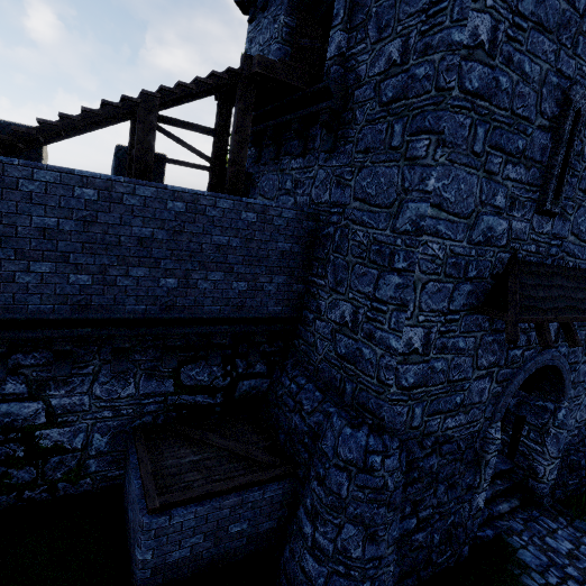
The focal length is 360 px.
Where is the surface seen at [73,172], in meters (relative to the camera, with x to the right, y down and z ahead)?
(-3.64, -2.01, 5.77)

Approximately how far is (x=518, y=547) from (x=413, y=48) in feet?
35.1

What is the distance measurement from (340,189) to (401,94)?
82.7 inches

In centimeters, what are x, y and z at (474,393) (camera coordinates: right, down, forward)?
(374, 205, 763)

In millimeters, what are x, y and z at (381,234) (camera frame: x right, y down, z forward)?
(1614, -1094, 6566)

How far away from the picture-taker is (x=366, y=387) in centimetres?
683

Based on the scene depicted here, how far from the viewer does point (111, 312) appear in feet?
21.8

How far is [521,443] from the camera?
1062cm

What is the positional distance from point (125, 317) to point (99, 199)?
2.18 m

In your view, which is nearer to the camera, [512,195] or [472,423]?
[512,195]

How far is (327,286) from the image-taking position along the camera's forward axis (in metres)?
7.95

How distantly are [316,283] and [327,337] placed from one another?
1273 mm

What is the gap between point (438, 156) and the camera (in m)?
5.66

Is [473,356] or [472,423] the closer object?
[473,356]

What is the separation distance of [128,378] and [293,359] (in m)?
3.79

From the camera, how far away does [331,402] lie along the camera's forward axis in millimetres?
7429

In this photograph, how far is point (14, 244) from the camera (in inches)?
222

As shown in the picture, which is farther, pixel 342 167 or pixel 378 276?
pixel 342 167

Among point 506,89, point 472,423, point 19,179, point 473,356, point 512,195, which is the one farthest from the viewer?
point 472,423

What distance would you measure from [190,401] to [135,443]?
141 centimetres

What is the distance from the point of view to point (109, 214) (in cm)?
619

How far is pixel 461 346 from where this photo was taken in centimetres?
701

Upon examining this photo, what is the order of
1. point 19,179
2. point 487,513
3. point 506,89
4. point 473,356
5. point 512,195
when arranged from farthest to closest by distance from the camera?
point 487,513 → point 473,356 → point 512,195 → point 506,89 → point 19,179
